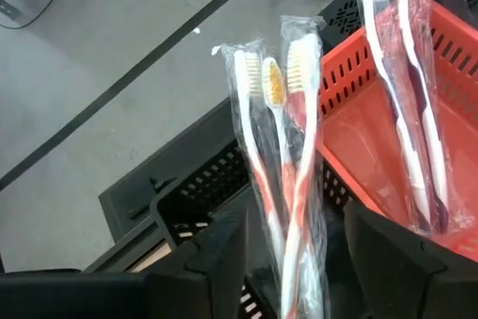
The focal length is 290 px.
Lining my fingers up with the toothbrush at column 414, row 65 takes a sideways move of 7 cm to the right.
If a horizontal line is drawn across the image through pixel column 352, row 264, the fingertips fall above it.
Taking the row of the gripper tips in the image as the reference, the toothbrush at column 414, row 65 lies above it.
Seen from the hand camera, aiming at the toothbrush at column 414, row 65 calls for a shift up.
